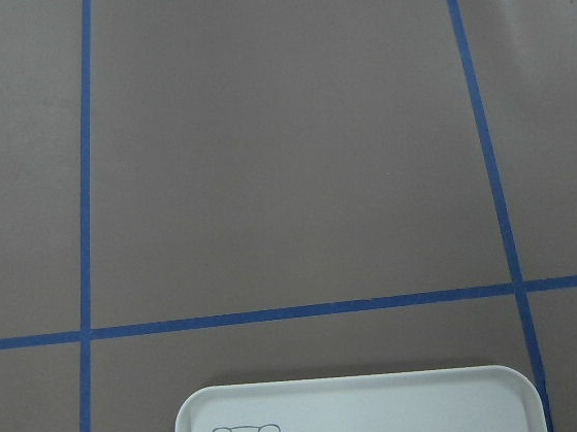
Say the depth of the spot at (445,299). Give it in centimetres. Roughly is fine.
Maybe 44 cm.
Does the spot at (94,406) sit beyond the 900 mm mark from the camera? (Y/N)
N.
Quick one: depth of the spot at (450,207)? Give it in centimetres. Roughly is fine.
Looks like 46 cm.
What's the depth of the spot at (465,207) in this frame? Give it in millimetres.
Estimated at 457 mm.
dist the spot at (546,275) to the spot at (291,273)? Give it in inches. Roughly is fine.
It's about 9 in.
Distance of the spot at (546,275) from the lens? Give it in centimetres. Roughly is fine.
Close to 44 cm.
